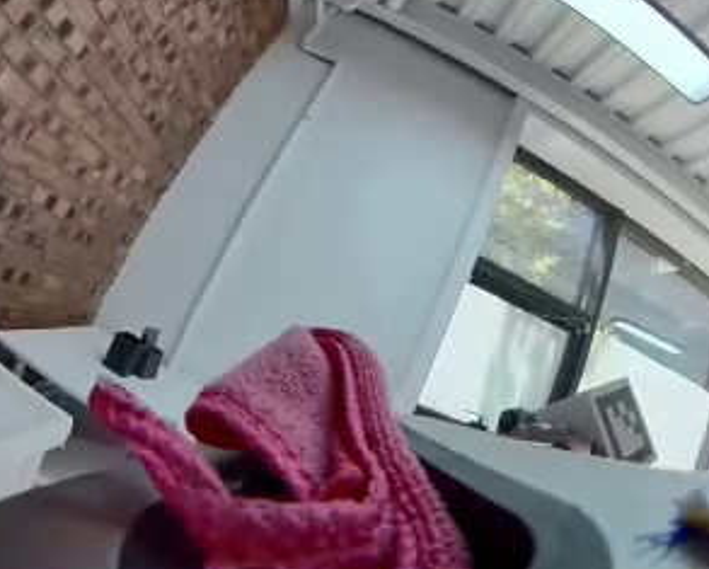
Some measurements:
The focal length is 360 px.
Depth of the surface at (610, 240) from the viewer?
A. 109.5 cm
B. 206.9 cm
B
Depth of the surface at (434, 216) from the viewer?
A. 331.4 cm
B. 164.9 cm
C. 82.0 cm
B
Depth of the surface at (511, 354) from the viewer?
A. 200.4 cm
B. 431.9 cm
A
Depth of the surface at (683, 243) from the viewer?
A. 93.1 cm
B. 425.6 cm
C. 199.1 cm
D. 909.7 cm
C
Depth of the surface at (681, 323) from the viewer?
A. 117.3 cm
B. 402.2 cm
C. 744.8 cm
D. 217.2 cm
D
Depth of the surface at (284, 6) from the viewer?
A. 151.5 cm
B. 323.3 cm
A
